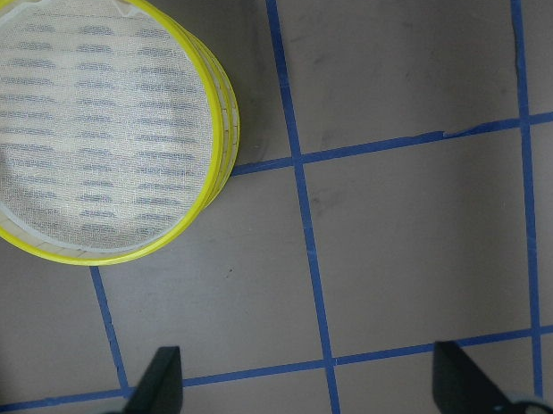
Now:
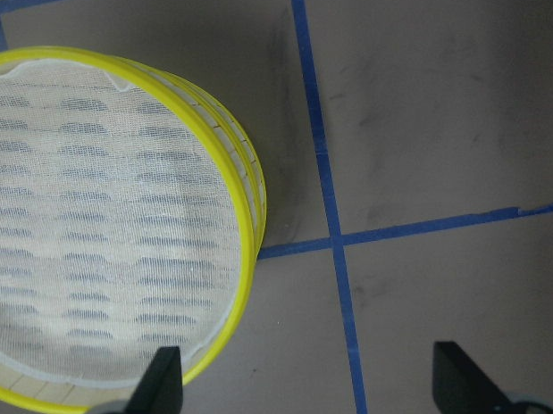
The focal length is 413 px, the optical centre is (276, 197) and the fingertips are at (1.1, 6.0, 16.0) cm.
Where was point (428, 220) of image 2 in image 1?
[371, 142]
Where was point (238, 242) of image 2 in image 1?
[212, 136]
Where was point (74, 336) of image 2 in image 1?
[85, 216]
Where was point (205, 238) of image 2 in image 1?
[188, 135]
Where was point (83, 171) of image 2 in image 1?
[94, 82]
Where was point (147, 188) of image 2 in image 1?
[143, 96]
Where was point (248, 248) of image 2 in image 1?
[219, 141]
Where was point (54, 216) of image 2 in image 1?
[70, 118]
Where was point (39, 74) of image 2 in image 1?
[63, 5]
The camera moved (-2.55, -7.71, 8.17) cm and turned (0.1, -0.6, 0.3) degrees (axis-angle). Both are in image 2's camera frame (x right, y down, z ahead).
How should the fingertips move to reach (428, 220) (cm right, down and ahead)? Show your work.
Match in image 1: (371, 142)
Lens distortion: small
With the camera's turn undone = (371, 142) rotated by (-0.1, 0.6, -0.3) degrees = (375, 142)
Parallax in y = 142 - 220 = -78 px
Pixels from centre = 142 - 197 = -55 px
Depth = (focal length * move down - pixels from centre * move ahead) / parallax = (413 * (-7.71) - (-55) * 8.17) / (-78) = (-3184.23 - (-449.35)) / (-78) = -2734.88 / (-78) = 35.1 cm
Right of the camera = (x - centre x) * depth / focal length = (428 - 276) * 35.1 / 413 = 12.9 cm
Down from the camera = (y - centre y) * depth / focal length = (220 - 197) * 35.1 / 413 = 2.0 cm
From the fingertips = (right, down, depth) - fingertips = (12.9, 2.0, 35.1) - (1.1, 6.0, 16.0) = (11.8, -4.0, 19.1) cm
Between the fingers? no
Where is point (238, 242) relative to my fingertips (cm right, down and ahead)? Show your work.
Match in image 1: (212, 136)
Lens distortion: small
With the camera's turn undone = (212, 136) rotated by (-0.1, 0.6, -0.3) degrees = (216, 137)
Parallax in y = 137 - 242 = -105 px
Pixels from centre = 137 - 197 = -60 px
Depth = (focal length * move down - pixels from centre * move ahead) / parallax = (413 * (-7.71) - (-60) * 8.17) / (-105) = (-3184.23 - (-490.2)) / (-105) = -2694.03 / (-105) = 25.7 cm
Right of the camera = (x - centre x) * depth / focal length = (238 - 276) * 25.7 / 413 = -2.4 cm
Down from the camera = (y - centre y) * depth / focal length = (242 - 197) * 25.7 / 413 = 2.8 cm
From the fingertips = (right, down, depth) - fingertips = (-2.4, 2.8, 25.7) - (1.1, 6.0, 16.0) = (-3.5, -3.2, 9.7) cm
Between the fingers? no
